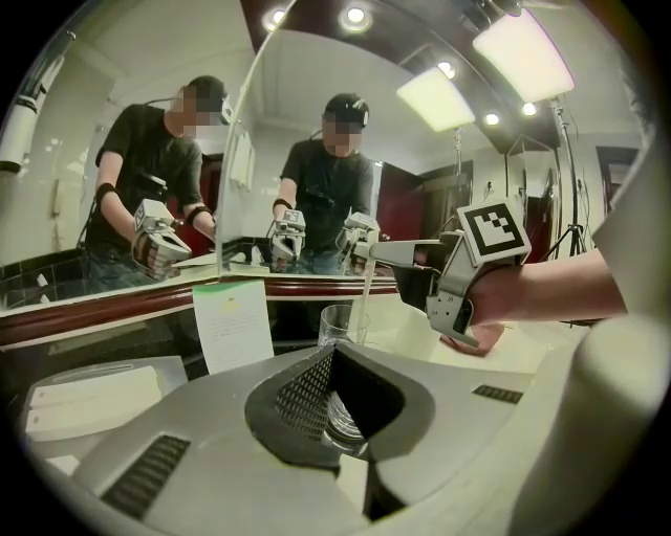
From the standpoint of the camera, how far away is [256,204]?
142.7 cm

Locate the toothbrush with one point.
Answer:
(365,294)

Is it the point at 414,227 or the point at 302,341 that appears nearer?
the point at 302,341

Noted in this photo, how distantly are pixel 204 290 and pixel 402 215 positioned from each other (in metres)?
2.034

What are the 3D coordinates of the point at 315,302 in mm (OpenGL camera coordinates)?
(-29, -66, -276)

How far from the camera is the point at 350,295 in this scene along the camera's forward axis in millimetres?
291

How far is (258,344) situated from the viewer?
19.3 cm

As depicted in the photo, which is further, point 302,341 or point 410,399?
point 302,341

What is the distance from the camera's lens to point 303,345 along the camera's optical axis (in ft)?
0.913

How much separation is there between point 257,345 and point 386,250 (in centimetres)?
22.1

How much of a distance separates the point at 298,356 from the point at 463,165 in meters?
2.149

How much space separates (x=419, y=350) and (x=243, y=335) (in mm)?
287

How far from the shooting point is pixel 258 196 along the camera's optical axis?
1.412 metres

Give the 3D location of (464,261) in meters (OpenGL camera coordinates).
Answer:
(0.134, 0.004, -0.132)

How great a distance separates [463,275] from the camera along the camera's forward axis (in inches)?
5.16

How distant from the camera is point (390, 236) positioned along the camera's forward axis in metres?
1.791

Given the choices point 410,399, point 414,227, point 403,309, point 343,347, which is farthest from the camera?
point 414,227

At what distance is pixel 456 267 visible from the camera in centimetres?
13.7
